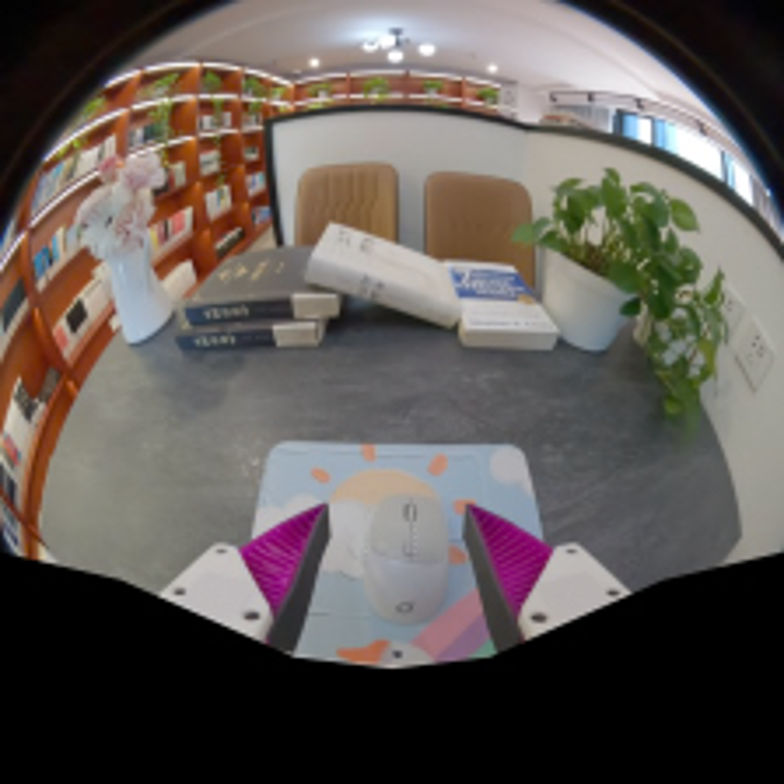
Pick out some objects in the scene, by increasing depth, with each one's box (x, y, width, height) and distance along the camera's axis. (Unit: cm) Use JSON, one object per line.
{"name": "white computer mouse", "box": [364, 494, 84, 129], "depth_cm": 20.0}
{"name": "blue mouse pad", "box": [252, 441, 290, 224], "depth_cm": 26.6}
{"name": "white flower vase", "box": [542, 248, 88, 106], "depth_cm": 35.7}
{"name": "white book", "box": [304, 224, 154, 105], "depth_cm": 36.2}
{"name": "black book", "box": [175, 308, 151, 42], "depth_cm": 37.7}
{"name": "black book", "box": [182, 248, 158, 78], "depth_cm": 38.3}
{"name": "white book", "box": [444, 262, 116, 88], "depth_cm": 41.3}
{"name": "brown chair", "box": [424, 172, 112, 115], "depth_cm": 86.6}
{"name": "brown chair", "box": [294, 161, 105, 84], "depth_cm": 102.1}

